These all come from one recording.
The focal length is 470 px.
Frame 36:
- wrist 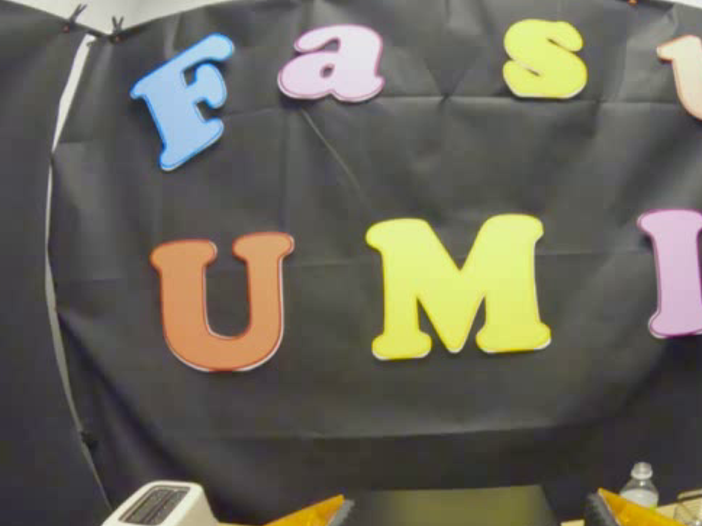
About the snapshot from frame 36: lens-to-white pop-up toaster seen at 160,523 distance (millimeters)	534
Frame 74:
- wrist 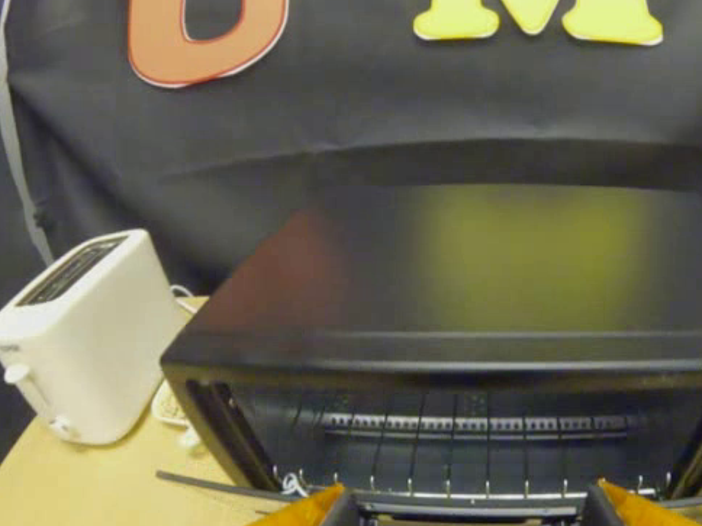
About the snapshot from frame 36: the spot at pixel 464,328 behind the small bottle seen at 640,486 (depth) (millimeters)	290
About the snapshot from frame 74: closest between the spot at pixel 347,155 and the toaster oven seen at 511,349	toaster oven seen at 511,349
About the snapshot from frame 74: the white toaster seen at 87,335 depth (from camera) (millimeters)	377
